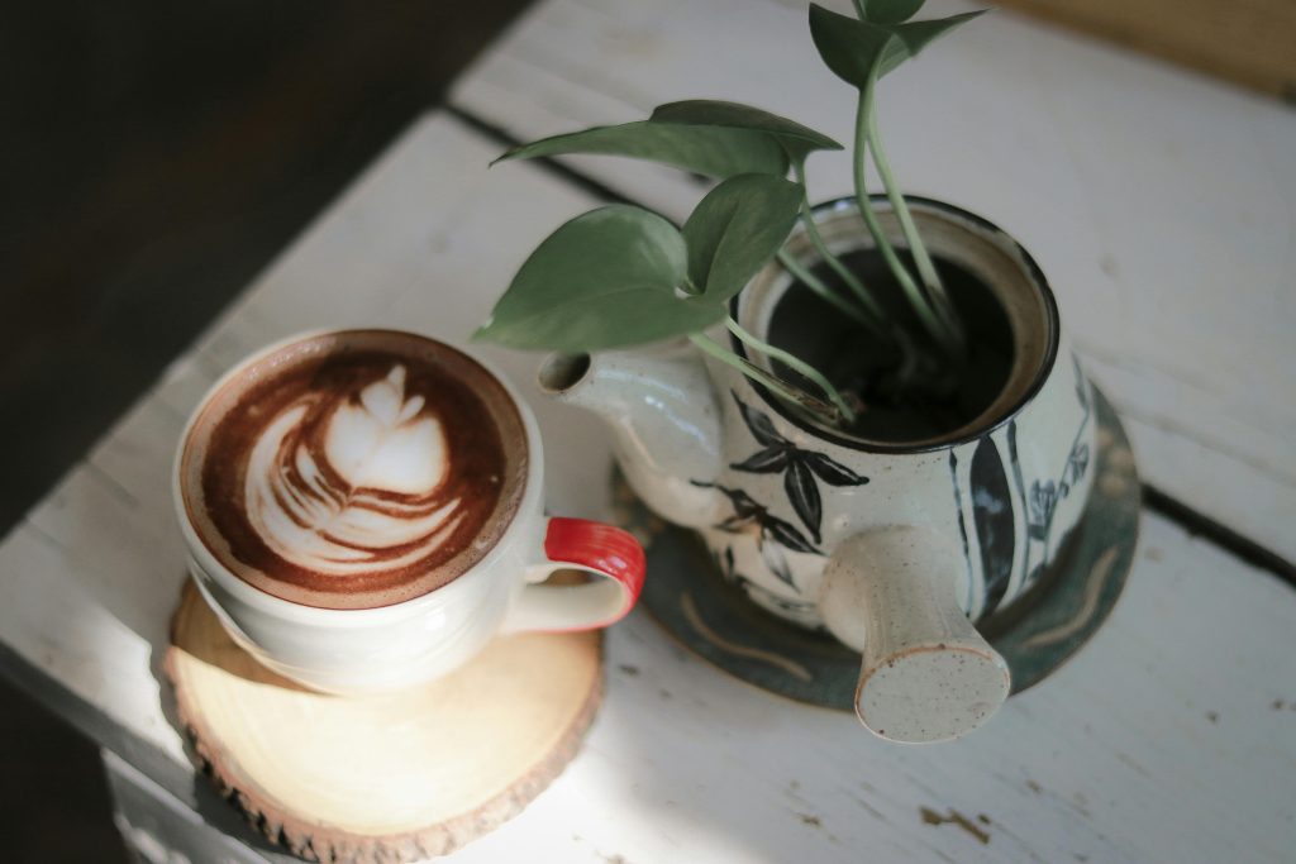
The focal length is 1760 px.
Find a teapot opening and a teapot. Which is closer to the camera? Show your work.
Teapot opening: pixel (881, 364), depth ≈ 49.0 cm
Teapot: pixel (868, 490), depth ≈ 42.5 cm
Depths: 42.5 < 49.0
Closer: teapot
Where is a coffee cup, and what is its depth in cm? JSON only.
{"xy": [382, 511], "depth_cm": 45.5}
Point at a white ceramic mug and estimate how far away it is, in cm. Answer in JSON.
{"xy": [433, 611], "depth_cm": 43.3}
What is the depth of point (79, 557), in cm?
52.2
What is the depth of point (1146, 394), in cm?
54.7
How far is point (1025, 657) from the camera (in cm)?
48.5
